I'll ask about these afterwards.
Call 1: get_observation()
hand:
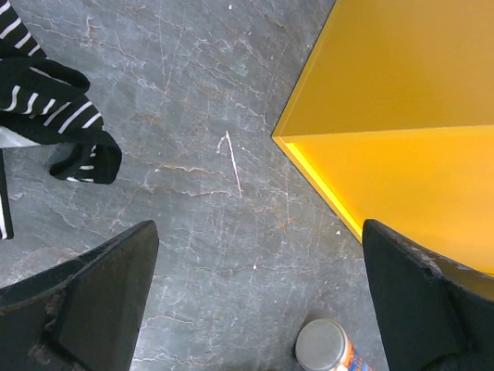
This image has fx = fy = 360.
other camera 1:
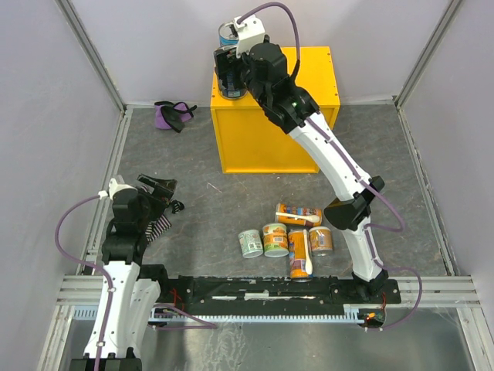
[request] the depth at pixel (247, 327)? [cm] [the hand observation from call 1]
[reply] 39.1 cm
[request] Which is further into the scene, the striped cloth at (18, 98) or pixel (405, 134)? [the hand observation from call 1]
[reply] pixel (405, 134)
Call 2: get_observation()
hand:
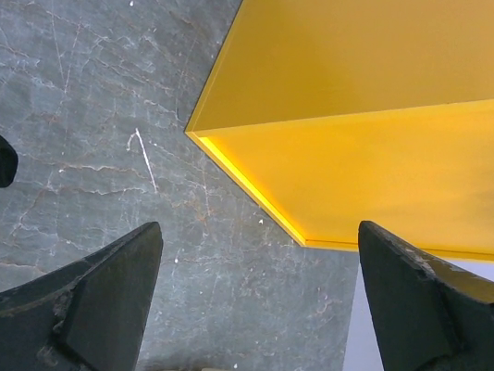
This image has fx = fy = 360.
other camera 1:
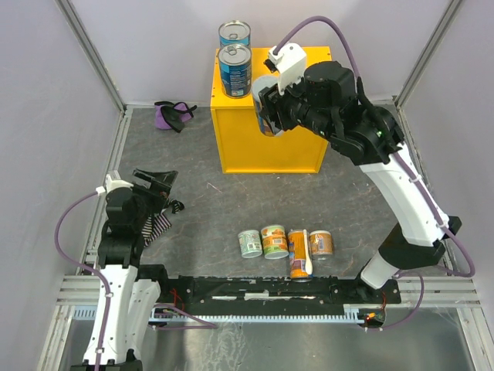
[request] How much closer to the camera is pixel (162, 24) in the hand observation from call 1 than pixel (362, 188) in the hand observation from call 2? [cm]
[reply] 12.3 cm
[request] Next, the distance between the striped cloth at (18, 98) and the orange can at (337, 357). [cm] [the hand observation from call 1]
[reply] 39.6 cm
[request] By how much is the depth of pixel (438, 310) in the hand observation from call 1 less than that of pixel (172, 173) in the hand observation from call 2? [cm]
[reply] 32.0 cm
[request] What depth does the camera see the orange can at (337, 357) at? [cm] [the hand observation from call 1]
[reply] 41.2 cm
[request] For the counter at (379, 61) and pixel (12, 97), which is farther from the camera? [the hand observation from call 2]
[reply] the counter at (379, 61)
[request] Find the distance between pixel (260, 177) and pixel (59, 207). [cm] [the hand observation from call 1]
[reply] 20.5 cm
